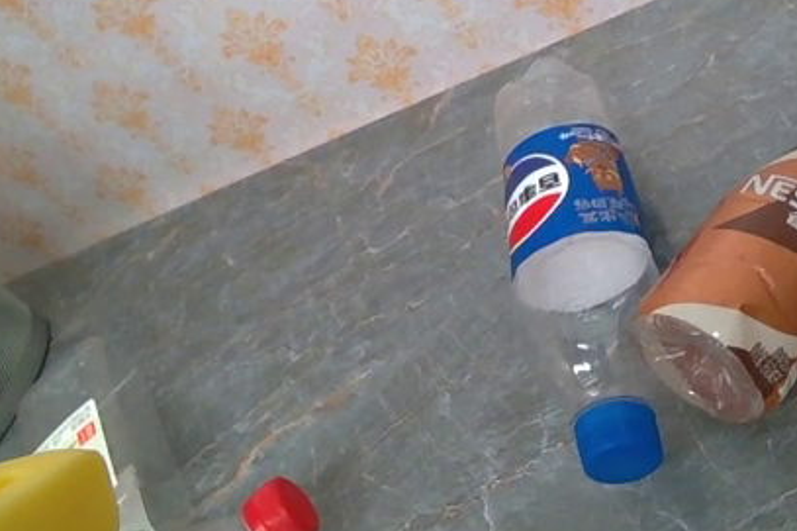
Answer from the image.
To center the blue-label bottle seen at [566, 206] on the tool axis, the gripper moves 3.3 centimetres right and 7.8 centimetres down.
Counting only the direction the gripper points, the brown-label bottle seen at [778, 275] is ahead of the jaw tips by 15.3 centimetres.
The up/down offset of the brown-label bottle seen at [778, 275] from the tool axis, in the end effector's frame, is 6.4 centimetres down.
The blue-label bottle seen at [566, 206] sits 24.8 centimetres from the gripper's fingertips.
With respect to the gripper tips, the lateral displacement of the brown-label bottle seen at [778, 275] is 9.7 centimetres right.
